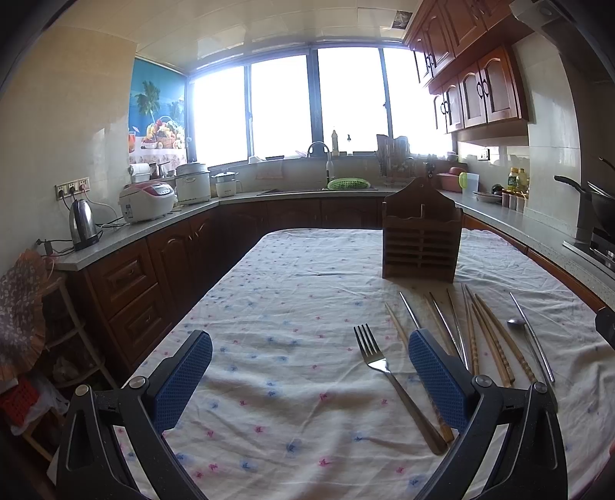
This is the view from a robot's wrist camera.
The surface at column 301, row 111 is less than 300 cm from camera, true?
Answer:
yes
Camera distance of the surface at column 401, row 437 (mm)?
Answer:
139 mm
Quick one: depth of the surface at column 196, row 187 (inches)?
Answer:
61.5 in
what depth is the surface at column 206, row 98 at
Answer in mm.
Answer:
1992 mm
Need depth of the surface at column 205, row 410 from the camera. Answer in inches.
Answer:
7.1 in
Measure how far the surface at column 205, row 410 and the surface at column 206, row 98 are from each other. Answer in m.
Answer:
2.818 m
